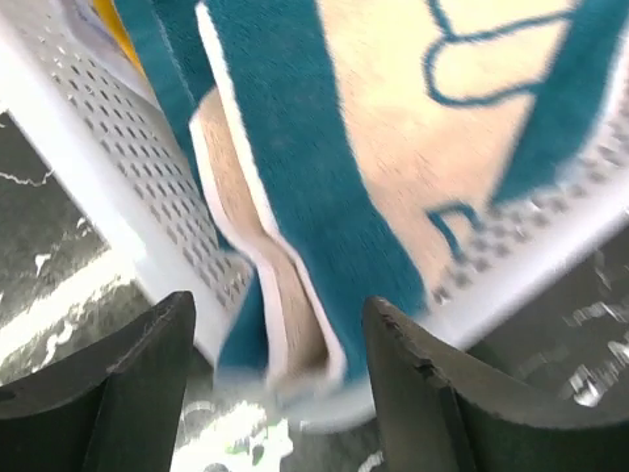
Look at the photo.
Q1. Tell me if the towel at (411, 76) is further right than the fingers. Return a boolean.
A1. True

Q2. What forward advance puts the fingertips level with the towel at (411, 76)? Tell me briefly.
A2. Around 5.0 inches to go.

